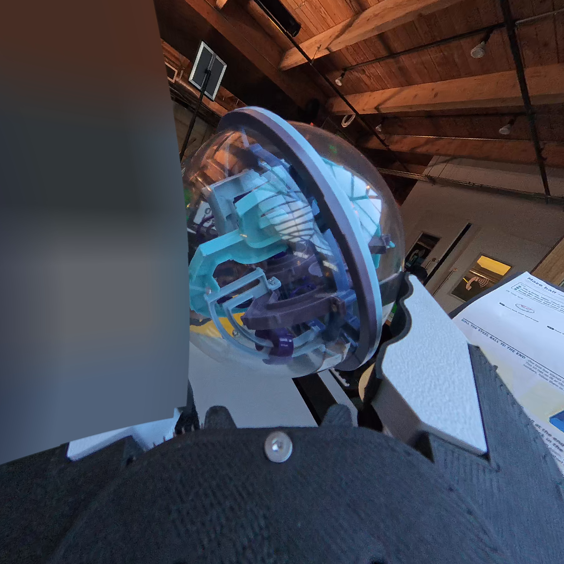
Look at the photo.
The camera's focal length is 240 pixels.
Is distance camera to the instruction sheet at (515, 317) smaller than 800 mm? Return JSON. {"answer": true}
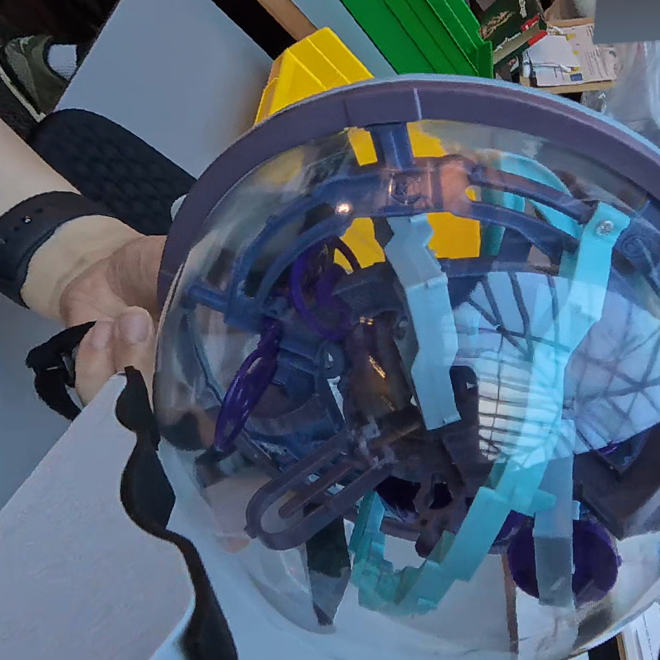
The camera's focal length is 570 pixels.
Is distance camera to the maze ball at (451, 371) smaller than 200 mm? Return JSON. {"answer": true}
